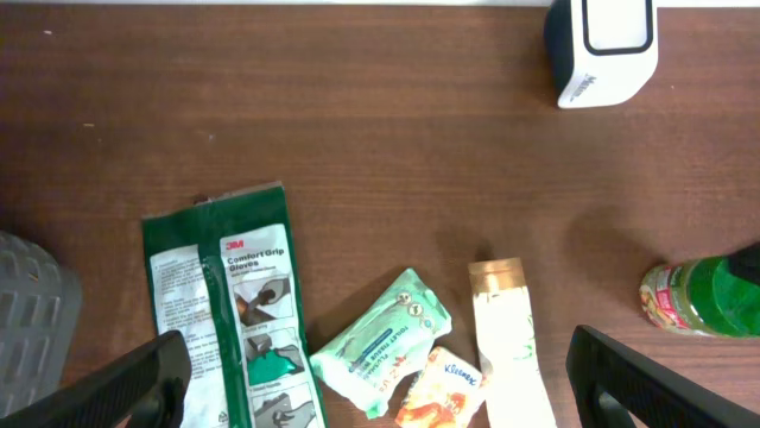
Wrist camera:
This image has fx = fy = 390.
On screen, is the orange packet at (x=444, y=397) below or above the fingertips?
below

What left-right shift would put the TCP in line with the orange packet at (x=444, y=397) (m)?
0.054 right

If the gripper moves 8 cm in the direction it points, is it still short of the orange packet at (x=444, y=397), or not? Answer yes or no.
yes

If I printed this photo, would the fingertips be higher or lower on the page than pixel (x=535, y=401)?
higher

